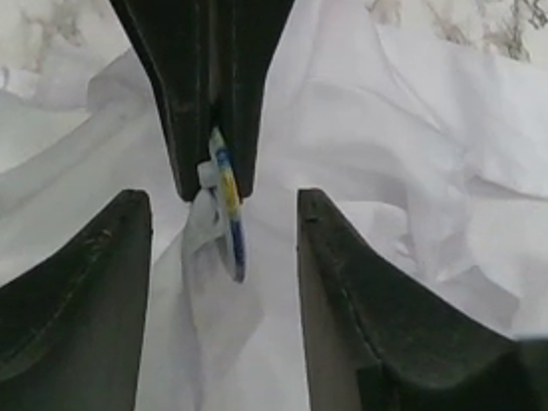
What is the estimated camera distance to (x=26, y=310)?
9.1cm

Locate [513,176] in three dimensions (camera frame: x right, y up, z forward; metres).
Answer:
(0.123, 0.016, 0.407)

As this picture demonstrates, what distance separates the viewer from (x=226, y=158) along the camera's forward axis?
6.51 inches

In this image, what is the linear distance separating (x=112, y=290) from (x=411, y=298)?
3.9cm

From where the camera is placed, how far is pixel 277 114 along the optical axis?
0.30 m

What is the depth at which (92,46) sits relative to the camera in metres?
0.47

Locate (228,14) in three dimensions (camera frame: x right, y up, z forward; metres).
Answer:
(-0.008, 0.035, 0.139)

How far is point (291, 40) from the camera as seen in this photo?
0.32 meters

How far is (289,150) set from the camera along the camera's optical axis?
0.949 ft

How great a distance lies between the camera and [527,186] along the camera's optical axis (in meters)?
0.40

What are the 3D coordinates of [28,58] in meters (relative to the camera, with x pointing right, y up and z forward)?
(-0.149, 0.089, 0.464)

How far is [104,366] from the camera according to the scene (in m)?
0.10

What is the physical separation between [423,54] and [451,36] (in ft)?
0.12

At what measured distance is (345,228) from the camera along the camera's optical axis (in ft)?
0.40
